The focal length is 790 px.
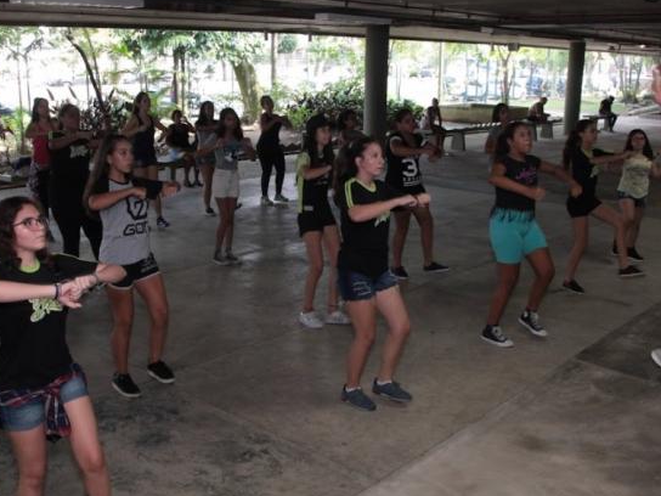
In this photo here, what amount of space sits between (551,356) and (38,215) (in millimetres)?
3913

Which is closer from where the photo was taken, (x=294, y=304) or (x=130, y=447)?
(x=130, y=447)

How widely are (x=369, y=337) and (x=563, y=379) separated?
60.3 inches

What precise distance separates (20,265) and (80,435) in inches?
27.8

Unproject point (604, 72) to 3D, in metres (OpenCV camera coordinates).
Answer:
(21.45, -13.76, 62.72)

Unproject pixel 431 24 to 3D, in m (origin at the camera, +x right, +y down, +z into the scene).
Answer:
(2.03, -4.48, 16.00)

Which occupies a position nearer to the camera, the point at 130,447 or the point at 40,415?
the point at 40,415

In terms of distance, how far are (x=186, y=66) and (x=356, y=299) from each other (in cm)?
2019

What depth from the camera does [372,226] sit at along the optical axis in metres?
4.50

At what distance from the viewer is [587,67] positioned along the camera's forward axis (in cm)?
5483

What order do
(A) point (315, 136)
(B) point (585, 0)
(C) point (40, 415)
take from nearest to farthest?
(C) point (40, 415) → (A) point (315, 136) → (B) point (585, 0)

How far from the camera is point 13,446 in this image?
9.96ft

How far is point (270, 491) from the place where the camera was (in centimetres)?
389

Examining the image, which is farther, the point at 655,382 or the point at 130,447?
the point at 655,382

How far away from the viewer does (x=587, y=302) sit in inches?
277

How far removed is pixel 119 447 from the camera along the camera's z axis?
4299mm

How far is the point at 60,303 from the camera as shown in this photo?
2979 mm

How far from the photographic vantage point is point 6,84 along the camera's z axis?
97.8ft

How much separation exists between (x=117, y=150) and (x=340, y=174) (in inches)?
52.8

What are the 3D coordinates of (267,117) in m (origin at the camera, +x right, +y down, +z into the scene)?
(-0.86, -1.78, 10.77)

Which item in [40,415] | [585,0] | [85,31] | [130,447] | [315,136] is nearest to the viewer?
[40,415]

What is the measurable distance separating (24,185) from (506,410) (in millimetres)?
11035

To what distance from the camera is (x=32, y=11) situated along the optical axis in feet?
40.3
